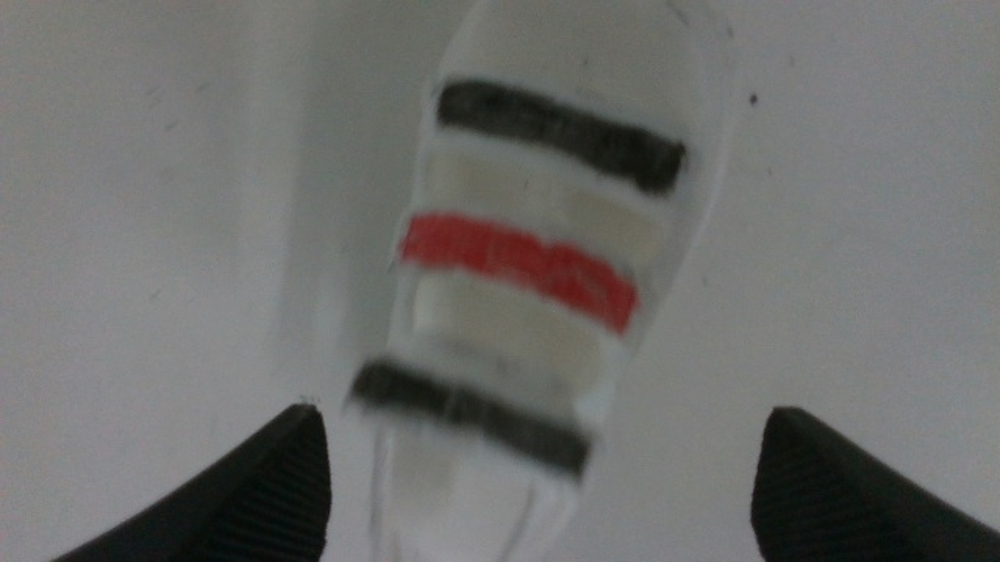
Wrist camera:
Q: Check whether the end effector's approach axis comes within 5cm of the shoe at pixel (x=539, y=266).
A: yes
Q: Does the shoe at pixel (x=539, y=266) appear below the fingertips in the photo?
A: no
